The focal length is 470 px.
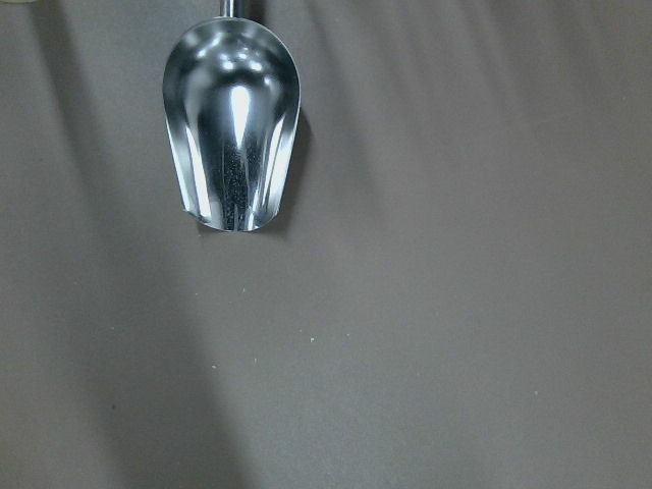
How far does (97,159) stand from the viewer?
0.356 metres

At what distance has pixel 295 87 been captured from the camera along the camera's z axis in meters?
0.332

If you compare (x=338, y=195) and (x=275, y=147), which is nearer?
(x=275, y=147)

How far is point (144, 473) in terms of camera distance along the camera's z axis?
35.0cm

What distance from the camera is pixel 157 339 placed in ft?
1.163

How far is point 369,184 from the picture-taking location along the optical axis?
36.9 cm

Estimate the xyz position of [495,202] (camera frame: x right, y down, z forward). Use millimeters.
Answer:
(134, -33, 375)

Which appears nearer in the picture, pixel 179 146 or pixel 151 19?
pixel 179 146

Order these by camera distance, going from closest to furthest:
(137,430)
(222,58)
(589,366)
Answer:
(222,58) → (137,430) → (589,366)

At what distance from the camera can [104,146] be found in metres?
0.356

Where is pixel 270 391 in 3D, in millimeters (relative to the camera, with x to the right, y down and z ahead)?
(-43, 113, 359)

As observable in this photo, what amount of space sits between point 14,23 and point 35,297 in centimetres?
20.8

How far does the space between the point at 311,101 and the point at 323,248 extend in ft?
0.377

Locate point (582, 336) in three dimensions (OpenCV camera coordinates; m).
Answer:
(0.204, 0.075, 0.377)

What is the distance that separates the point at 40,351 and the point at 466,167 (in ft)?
1.159

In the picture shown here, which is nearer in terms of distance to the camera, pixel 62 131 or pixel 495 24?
pixel 62 131

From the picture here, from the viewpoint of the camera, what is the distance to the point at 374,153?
0.370 meters

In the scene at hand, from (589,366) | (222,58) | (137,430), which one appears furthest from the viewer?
(589,366)

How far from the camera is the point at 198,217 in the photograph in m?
0.343

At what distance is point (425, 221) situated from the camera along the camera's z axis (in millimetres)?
371

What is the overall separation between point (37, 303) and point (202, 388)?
0.452 feet

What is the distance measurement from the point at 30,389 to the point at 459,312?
329mm

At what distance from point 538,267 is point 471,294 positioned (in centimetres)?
5.9
